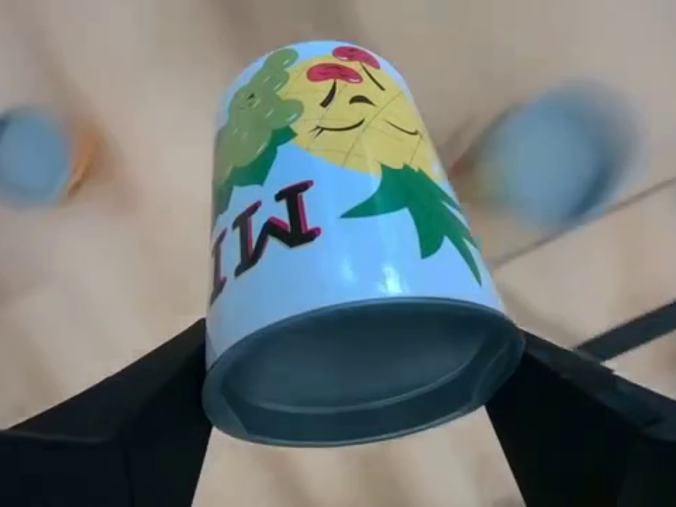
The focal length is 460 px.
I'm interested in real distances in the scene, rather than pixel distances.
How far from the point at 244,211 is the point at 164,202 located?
26.9cm

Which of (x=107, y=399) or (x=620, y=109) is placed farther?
(x=620, y=109)

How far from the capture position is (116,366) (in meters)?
0.351

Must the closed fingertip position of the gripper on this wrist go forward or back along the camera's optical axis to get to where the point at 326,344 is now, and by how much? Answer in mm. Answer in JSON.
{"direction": "back", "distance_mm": 18}

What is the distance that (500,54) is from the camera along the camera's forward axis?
0.290m

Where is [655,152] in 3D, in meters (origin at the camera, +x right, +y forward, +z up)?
(0.205, 0.309, 0.065)

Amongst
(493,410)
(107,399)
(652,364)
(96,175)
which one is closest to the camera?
(107,399)

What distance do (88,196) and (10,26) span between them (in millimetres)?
126

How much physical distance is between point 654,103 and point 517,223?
0.112m

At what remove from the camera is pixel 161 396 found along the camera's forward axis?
0.226 ft

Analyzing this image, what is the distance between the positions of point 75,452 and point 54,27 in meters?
0.357

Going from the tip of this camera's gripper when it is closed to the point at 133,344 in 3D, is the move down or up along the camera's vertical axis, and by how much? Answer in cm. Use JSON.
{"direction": "down", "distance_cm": 5.2}

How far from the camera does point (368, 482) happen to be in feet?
1.260

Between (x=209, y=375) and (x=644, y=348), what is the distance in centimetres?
40.8

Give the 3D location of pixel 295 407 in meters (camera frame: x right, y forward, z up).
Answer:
(-0.009, 0.099, -0.034)

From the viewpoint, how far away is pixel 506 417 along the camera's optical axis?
0.094 metres

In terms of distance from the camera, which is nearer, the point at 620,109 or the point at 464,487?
the point at 620,109

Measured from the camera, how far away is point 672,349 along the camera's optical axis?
385 mm

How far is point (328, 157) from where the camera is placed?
8.9 cm

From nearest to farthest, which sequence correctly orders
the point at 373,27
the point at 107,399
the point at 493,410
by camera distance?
the point at 107,399 < the point at 493,410 < the point at 373,27

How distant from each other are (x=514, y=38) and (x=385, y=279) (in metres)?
0.276

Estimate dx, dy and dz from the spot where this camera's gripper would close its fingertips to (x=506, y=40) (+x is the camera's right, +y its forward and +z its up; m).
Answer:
(0.099, 0.180, 0.150)

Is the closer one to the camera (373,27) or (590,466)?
(590,466)

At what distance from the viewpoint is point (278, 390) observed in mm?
95

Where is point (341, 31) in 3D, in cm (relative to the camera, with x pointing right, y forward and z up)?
(0.2, 32.1, 15.4)

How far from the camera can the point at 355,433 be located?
10.2cm

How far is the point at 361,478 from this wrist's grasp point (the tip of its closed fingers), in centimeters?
32.1
